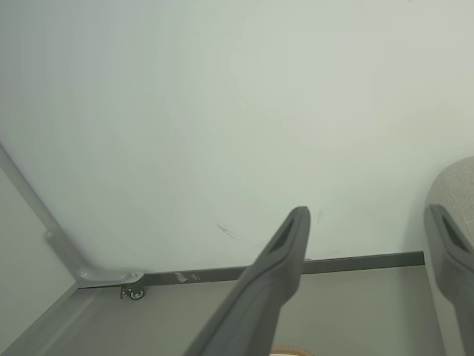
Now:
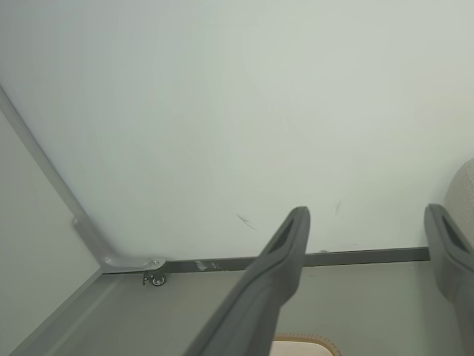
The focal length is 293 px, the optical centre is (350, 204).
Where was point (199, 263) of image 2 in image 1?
[179, 275]
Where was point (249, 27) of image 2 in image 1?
[225, 36]
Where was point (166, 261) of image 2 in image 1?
[144, 273]
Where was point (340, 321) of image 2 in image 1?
[324, 330]
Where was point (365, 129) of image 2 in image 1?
[344, 137]
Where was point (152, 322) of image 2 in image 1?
[131, 337]
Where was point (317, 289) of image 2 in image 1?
[300, 298]
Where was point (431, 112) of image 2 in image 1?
[409, 120]
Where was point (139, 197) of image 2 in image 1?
[115, 208]
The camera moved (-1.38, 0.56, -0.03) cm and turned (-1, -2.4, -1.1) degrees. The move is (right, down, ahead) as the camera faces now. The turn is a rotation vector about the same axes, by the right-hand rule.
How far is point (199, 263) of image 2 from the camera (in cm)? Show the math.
Same point in image 1: (179, 275)
Lens distortion: small
With the camera's turn undone = (179, 275) rotated by (1, 2.4, 1.1) degrees = (194, 265)
Parallax in x = 194 - 199 = -5 px, too small to triangulate
Depth ≈ 85.7 cm
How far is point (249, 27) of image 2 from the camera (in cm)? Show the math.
Same point in image 1: (225, 36)
Lens distortion: small
With the camera's turn undone = (225, 36) rotated by (1, 2.4, 1.1) degrees = (241, 30)
Parallax in x = 241 - 249 = -8 px, too small to triangulate
Depth ≈ 50.3 cm
